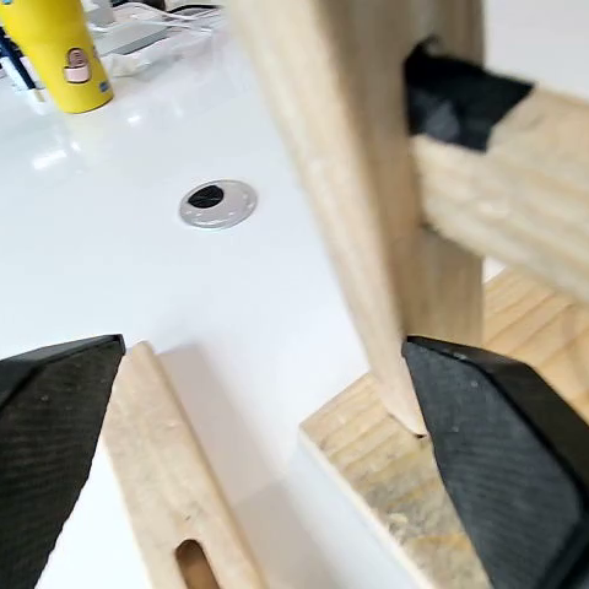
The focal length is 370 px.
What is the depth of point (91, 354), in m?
0.081
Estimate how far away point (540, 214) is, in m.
0.061
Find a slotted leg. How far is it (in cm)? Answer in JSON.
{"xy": [163, 491], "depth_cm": 14.2}
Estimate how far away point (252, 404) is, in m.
0.178
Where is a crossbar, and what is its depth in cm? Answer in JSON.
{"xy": [545, 209], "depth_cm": 6.0}
